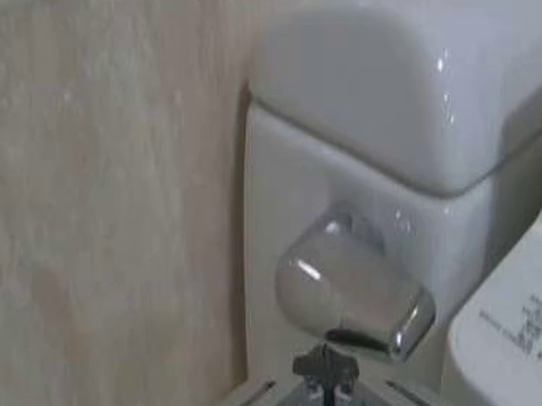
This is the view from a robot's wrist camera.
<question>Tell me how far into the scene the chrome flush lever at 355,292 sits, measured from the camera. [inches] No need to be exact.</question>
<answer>Roughly 8 inches.</answer>
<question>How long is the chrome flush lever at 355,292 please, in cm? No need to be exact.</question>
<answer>My estimate is 7 centimeters.</answer>
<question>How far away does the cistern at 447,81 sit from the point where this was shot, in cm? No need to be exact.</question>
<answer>The camera is 21 centimeters from the cistern at 447,81.</answer>
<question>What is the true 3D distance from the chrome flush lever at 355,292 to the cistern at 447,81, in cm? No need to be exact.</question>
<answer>Roughly 8 centimeters in a straight line.</answer>
